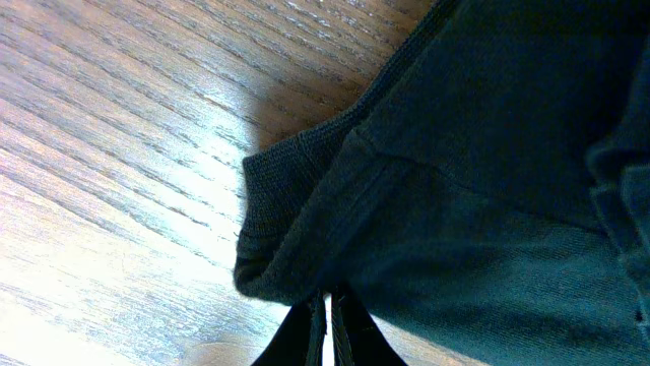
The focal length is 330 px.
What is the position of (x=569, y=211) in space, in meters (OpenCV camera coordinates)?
(0.063, 0.007, 0.085)

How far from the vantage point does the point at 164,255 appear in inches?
3.77

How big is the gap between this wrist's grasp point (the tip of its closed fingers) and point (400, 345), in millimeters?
33

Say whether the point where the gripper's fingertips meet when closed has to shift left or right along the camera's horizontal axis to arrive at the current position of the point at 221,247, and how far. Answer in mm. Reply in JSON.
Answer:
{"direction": "left", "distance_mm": 29}

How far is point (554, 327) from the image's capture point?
100 mm

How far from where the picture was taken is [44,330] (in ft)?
0.360

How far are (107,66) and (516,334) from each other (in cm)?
13.5

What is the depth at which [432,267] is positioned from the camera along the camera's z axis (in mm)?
93

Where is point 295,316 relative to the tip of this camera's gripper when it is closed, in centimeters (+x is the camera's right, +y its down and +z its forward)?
(-0.6, -0.5, -2.4)

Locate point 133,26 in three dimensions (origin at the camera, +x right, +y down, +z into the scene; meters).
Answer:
(-0.043, -0.035, 0.073)

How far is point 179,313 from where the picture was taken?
104mm

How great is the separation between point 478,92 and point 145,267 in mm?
103

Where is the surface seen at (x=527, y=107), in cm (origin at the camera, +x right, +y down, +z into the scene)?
(4.8, -1.8, 7.7)

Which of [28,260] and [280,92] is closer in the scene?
[280,92]

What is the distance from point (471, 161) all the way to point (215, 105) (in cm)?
6.4

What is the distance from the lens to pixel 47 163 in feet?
0.284

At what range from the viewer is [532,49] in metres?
0.073

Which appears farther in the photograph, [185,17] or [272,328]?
[272,328]

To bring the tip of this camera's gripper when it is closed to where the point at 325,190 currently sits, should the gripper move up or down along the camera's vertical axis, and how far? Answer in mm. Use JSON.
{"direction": "up", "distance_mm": 32}

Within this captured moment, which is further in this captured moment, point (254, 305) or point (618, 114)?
point (254, 305)

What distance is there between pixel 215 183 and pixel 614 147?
99 millimetres

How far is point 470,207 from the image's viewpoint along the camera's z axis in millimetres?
86

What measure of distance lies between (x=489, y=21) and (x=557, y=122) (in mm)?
29

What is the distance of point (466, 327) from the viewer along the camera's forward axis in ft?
0.329

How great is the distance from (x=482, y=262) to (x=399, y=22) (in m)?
0.066
